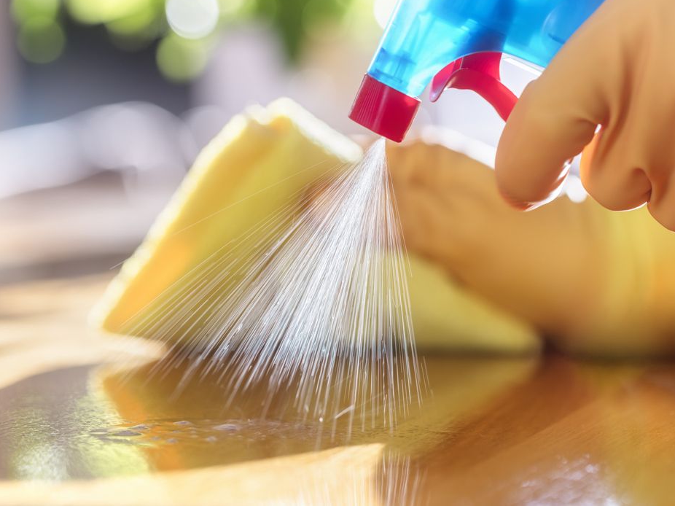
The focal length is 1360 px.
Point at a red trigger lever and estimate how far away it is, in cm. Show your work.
Location: (476, 80)
Edge pixels: (440, 70), (517, 98)
Span in pixels = √((517 − 440)² + (98 − 70)²) = 82 px
Physical span ≈ 2.7 cm
Distance = focal length × physical span ÷ span in pixels = 1360 × 2.7 ÷ 82 = 44.8 cm
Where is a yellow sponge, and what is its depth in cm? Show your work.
Location: (261, 191)
Edge pixels: (173, 198), (532, 329)
Span in pixels = √((532 − 173)² + (329 − 198)²) = 382 px
Physical span ≈ 14.7 cm
Distance = focal length × physical span ÷ span in pixels = 1360 × 14.7 ÷ 382 = 52.3 cm
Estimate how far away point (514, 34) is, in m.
0.444
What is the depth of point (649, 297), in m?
0.517
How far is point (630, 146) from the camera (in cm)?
43.0
